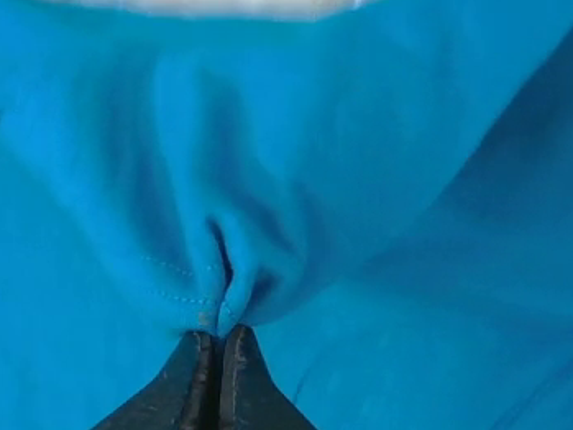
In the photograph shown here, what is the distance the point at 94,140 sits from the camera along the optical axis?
9.21 inches

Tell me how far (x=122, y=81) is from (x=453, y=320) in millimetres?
158

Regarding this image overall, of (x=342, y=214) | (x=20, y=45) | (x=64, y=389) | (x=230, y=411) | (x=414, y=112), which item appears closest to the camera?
(x=230, y=411)

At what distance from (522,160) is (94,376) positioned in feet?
0.69

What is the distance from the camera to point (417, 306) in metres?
0.26

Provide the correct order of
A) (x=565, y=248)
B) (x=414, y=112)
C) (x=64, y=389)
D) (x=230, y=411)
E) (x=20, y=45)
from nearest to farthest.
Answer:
(x=230, y=411) → (x=414, y=112) → (x=565, y=248) → (x=20, y=45) → (x=64, y=389)

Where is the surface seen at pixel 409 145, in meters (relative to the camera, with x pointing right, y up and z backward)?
(0.039, 0.022, -0.213)

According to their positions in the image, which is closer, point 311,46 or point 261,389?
point 261,389

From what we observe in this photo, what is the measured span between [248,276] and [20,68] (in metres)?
0.17

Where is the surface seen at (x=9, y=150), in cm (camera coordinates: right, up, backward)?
(-12.9, 3.0, -29.5)

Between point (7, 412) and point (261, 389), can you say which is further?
point (7, 412)

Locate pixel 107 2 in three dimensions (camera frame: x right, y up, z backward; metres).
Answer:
(-0.076, 0.090, -0.276)

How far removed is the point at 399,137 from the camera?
213 mm

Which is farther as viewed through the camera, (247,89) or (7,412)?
(7,412)

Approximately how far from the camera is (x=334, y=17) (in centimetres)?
24.4

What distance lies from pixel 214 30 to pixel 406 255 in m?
0.12

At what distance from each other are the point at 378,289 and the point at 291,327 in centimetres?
4.1

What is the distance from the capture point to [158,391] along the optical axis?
98 millimetres

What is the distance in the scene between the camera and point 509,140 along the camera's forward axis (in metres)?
0.23

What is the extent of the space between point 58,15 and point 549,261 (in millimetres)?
220

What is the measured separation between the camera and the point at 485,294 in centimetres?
24.6

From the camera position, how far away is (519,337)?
0.25 meters

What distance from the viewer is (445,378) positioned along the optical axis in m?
0.26
